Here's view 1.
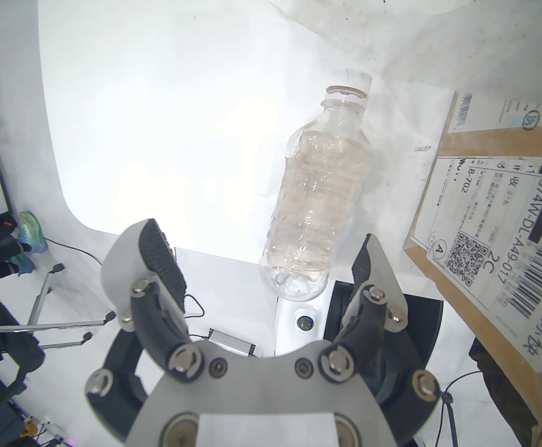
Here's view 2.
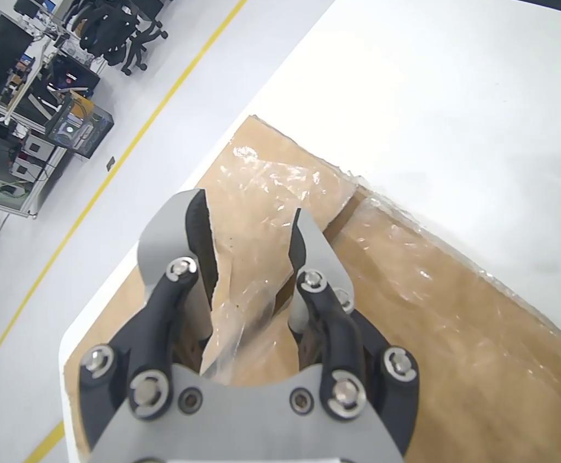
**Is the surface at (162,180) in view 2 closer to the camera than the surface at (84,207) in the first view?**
no

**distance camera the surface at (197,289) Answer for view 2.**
~8.8 centimetres

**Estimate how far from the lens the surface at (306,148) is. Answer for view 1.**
~14.2 centimetres

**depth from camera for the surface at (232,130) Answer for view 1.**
~19.9 centimetres

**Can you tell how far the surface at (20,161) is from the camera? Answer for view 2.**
~227.6 centimetres

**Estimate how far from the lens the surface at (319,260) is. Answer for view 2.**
~10.7 centimetres

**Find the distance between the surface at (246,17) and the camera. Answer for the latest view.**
~161.2 centimetres

